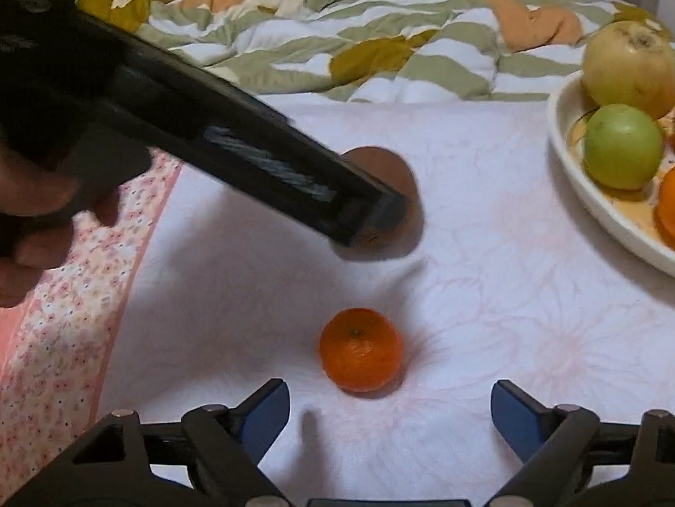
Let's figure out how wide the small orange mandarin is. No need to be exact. about 0.04 metres
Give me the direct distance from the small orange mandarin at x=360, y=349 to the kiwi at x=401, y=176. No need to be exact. about 0.09 metres
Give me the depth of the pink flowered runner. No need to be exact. about 0.22 metres
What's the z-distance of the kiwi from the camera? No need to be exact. about 0.20 metres
